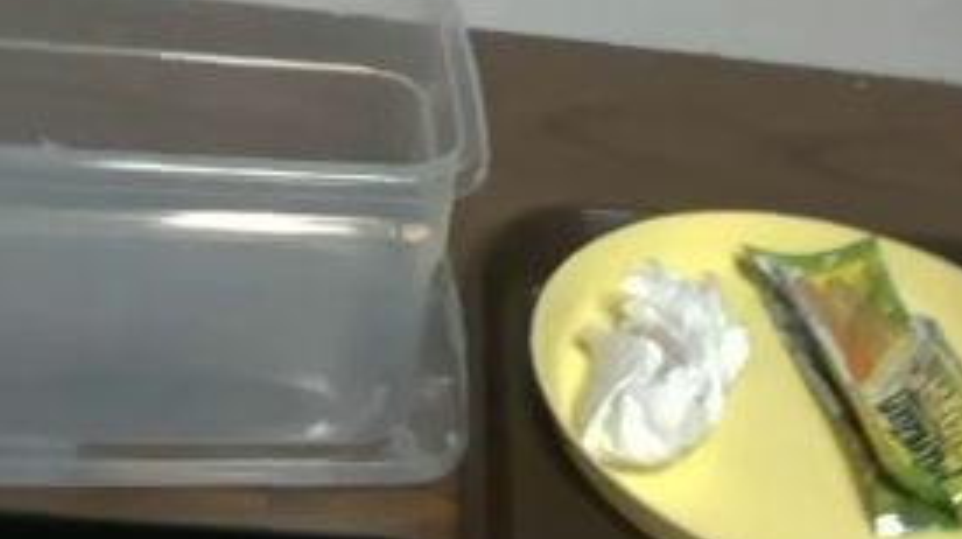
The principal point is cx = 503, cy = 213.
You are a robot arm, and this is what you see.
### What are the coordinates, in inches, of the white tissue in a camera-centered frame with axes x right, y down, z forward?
2.0, 1.7, 13.8

